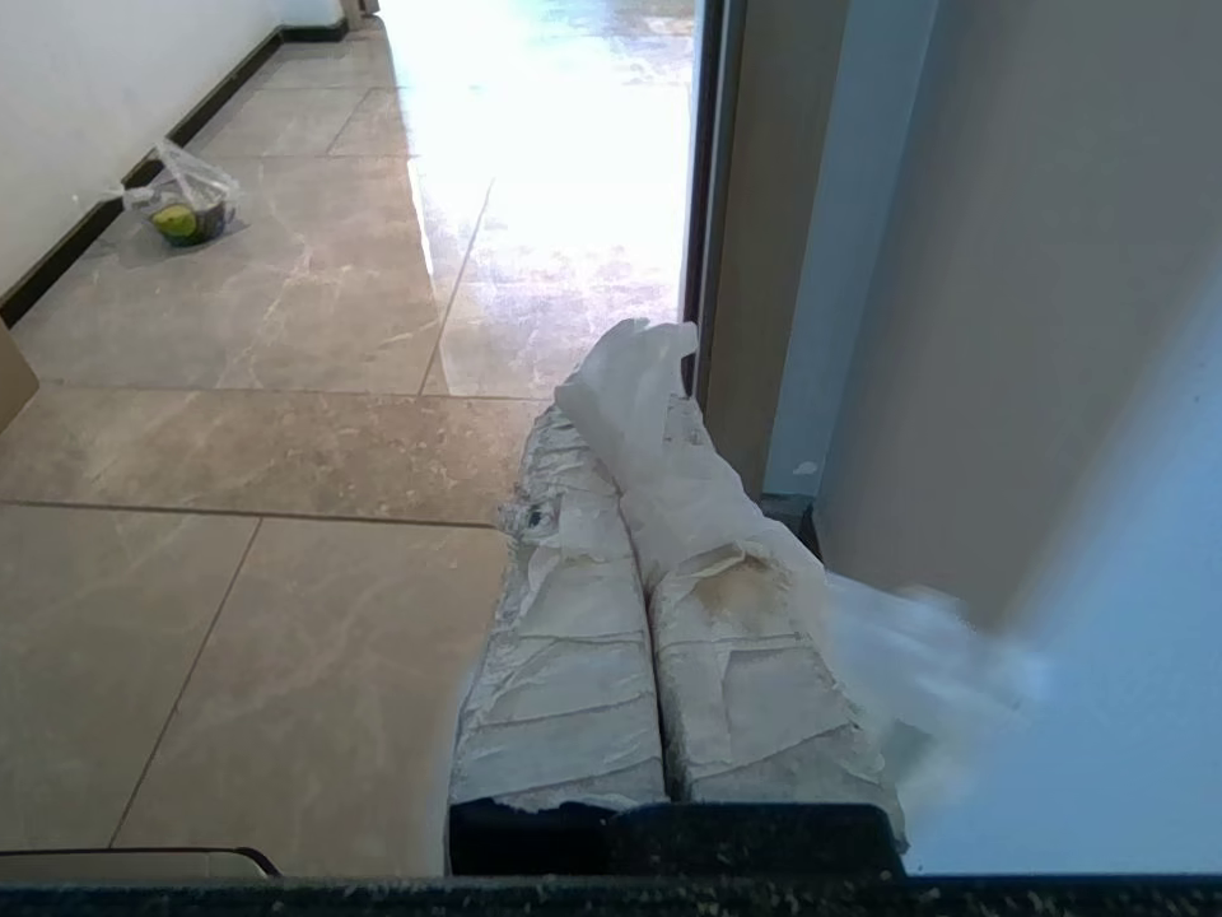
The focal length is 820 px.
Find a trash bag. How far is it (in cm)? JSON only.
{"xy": [189, 199], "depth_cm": 159.0}
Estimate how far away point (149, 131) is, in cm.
188.6
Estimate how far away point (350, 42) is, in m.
2.499
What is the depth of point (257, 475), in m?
1.172
